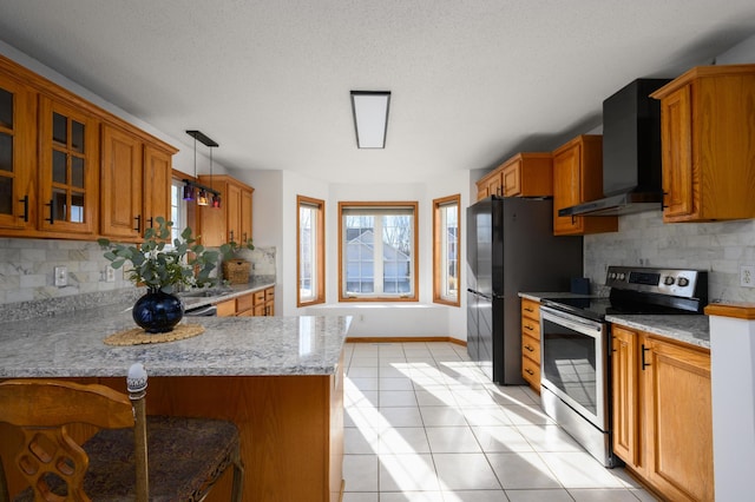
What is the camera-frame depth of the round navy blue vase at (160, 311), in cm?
152.0
